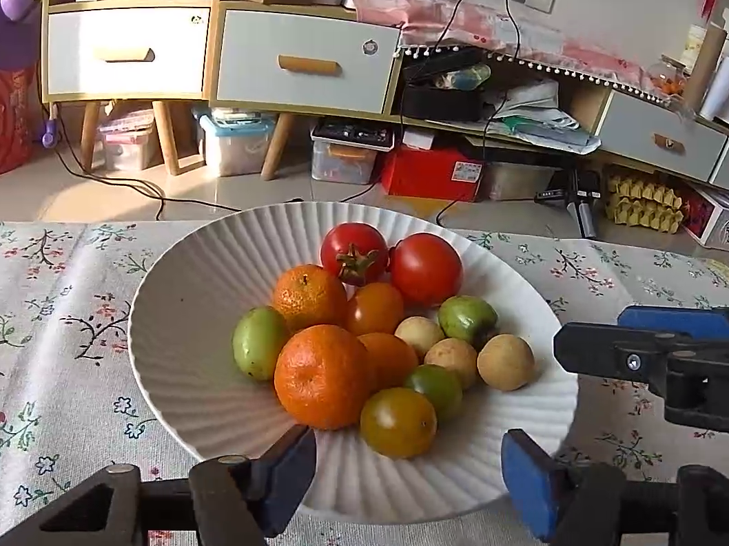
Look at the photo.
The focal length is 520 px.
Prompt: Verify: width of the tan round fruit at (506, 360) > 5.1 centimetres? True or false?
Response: false

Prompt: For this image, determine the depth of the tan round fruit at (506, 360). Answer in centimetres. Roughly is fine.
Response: 22

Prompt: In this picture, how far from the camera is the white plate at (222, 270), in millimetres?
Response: 253

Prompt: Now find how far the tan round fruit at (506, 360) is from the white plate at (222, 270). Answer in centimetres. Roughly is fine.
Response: 15

